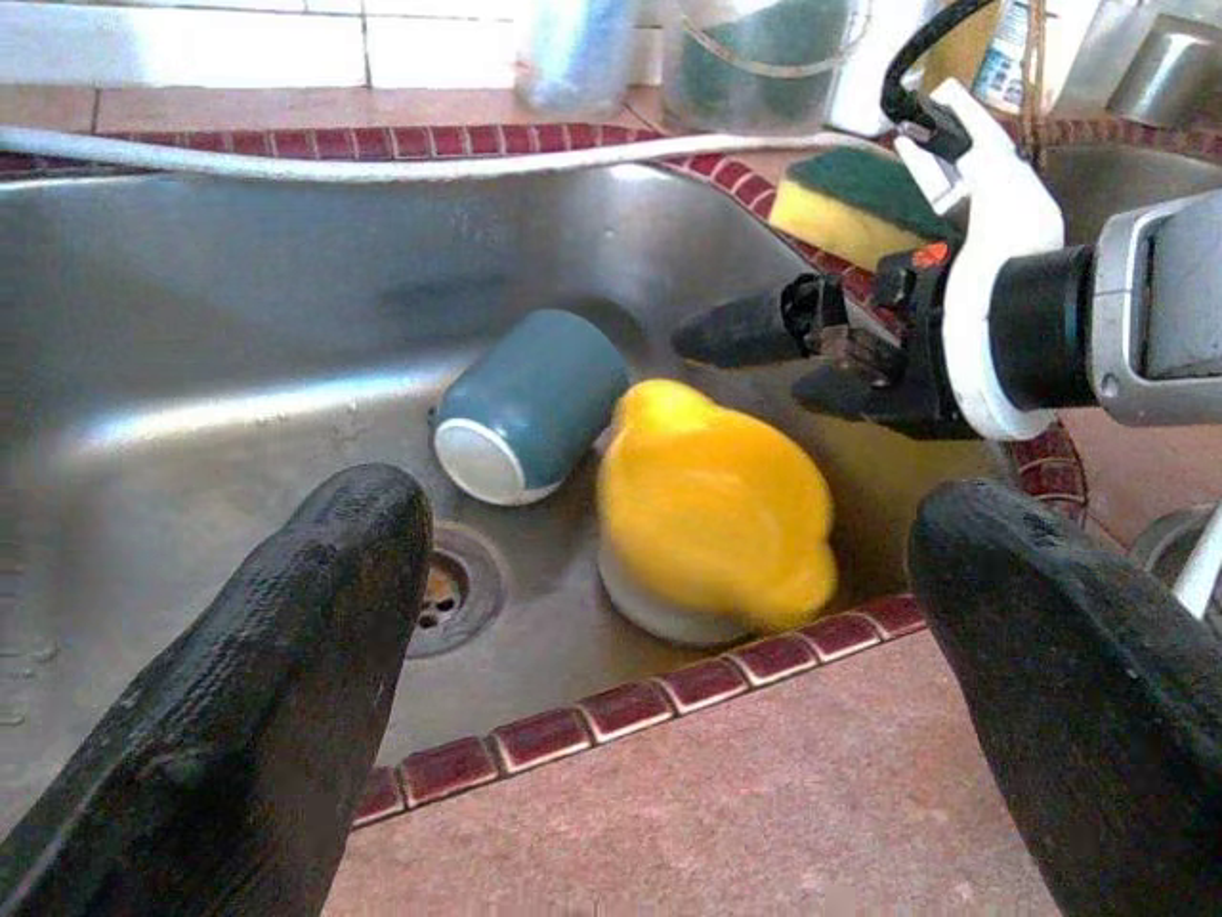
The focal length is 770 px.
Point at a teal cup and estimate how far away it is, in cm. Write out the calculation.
Location: (520, 419)
Endpoints: (456, 483), (603, 336)
Size in pixels = √((603 − 456)² + (483 − 336)²) = 208 px
Real size ≈ 11.5 cm
Distance from the camera = focal length × real size / size in pixels = 770 × 11.5 / 208 = 42.6 cm
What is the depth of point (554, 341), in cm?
41.9
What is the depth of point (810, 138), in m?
0.46
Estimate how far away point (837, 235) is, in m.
0.36
